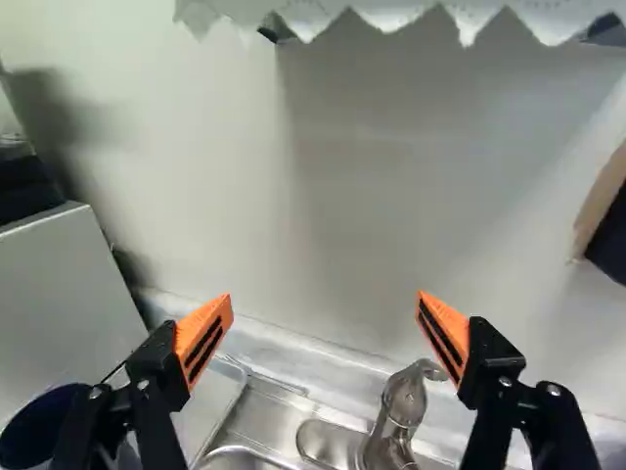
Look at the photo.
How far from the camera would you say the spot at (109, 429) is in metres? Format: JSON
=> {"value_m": 0.100}
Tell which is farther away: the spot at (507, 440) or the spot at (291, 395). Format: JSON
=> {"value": "spot at (291, 395)"}
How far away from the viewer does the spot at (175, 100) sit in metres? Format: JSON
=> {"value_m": 0.298}
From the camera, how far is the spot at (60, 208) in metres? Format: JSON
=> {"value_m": 0.318}
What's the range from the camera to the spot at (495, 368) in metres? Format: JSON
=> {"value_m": 0.104}
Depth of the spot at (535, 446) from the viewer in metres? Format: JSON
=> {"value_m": 0.096}
